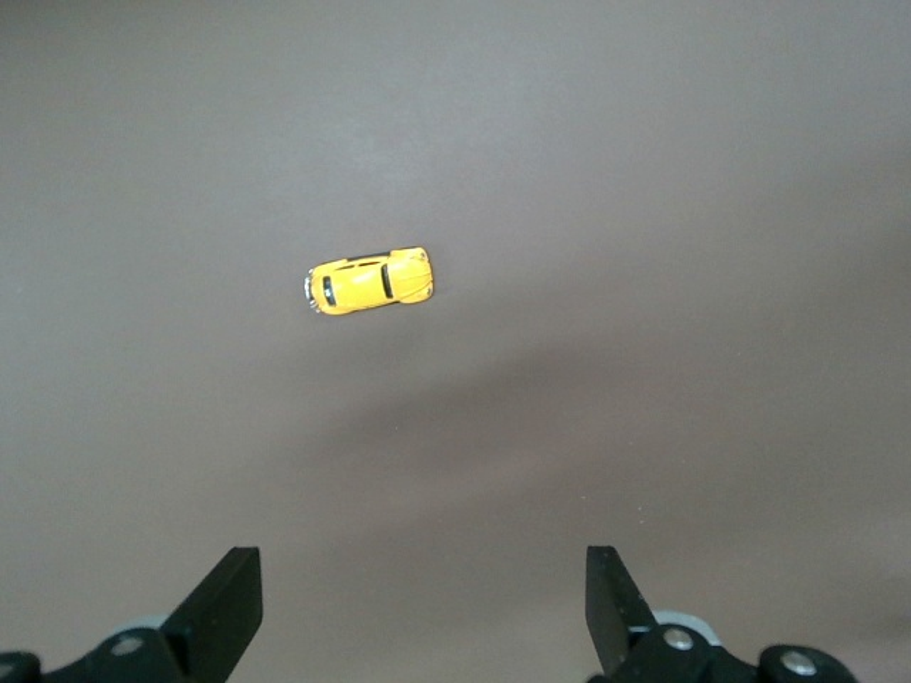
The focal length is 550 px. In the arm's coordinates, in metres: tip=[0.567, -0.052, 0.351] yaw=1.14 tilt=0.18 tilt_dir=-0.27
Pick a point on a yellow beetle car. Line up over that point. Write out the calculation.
Yellow beetle car: at (346, 285)
Going straight down, the gripper lands at: (437, 315)
Error right in the image: about -0.075 m
Error up in the image: about 0.035 m
Image right, in the arm's axes = (cos(yaw), sin(yaw)) = (cos(1.14), sin(1.14)) = (0.418, 0.909)
Image up, in the arm's axes = (-sin(yaw), cos(yaw)) = (-0.909, 0.418)
Move = error right * image right + error up * image up = -0.075 * (0.418, 0.909) + 0.035 * (-0.909, 0.418) = (-0.063, -0.054) m
Goal = tip + move = (0.567, -0.052) + (-0.063, -0.054) = (0.504, -0.106) m
Distance to move = sqrt((-0.063)^2 + (-0.054)^2) = 0.083 m
Already lined up (within 0.02 m)? 0.083 >= 0.02, so no
